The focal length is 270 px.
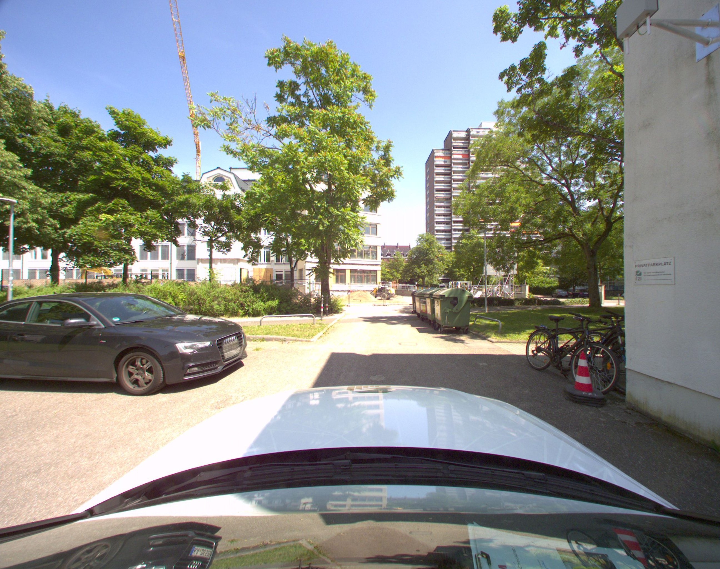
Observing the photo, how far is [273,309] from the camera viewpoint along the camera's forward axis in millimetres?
13679

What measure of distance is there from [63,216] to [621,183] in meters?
20.8

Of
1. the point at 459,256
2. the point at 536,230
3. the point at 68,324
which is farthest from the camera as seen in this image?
the point at 459,256

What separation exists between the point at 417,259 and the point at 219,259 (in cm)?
3623

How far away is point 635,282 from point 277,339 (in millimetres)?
7087

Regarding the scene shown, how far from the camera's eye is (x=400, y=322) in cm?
1143

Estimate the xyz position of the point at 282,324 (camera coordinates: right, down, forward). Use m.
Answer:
(-3.13, 1.57, 10.16)

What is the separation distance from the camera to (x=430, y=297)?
1009 centimetres

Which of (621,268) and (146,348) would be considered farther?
(146,348)

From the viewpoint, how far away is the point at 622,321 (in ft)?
11.0

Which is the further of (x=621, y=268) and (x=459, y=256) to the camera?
(x=459, y=256)

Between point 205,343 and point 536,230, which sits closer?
point 205,343

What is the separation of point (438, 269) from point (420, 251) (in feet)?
27.2

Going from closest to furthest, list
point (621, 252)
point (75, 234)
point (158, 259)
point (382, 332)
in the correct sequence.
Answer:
point (621, 252), point (382, 332), point (75, 234), point (158, 259)

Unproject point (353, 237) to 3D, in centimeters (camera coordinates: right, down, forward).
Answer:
(-52, -207, 1256)

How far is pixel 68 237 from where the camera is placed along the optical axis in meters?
12.7

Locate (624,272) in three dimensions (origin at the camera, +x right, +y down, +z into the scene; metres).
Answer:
(3.22, -0.13, 3.34)

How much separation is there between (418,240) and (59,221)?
2017 inches

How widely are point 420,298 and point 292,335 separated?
6398mm

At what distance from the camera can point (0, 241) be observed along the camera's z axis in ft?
41.3

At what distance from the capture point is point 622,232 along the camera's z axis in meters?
3.28

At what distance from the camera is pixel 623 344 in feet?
11.0

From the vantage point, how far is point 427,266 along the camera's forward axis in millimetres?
54987
